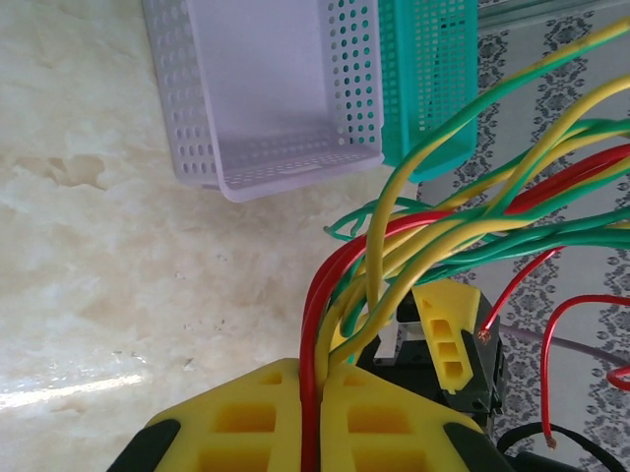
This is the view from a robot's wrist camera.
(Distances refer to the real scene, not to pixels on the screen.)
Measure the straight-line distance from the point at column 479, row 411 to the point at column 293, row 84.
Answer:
Somewhere around 39.6 cm.
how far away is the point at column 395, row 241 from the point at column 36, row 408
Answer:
About 33.6 cm.
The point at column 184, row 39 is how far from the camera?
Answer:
Close to 29.1 cm.
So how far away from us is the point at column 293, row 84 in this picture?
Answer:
46.3 cm from the camera.
